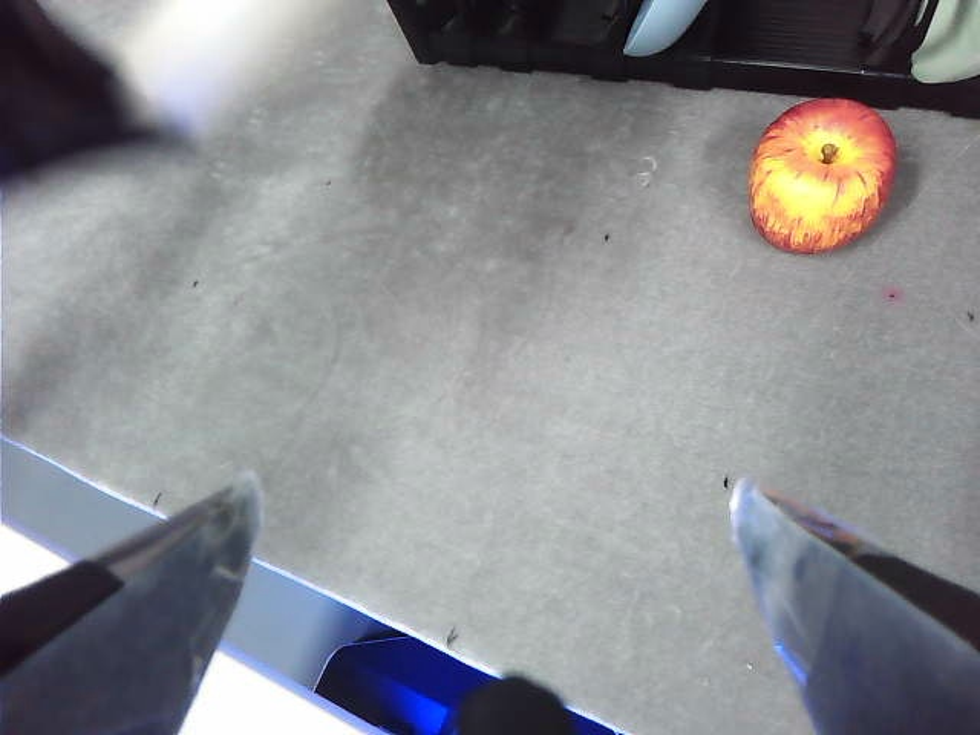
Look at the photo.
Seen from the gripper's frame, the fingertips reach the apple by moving 15.4 centimeters right, 3.8 centimeters up and 22.8 centimeters forward.
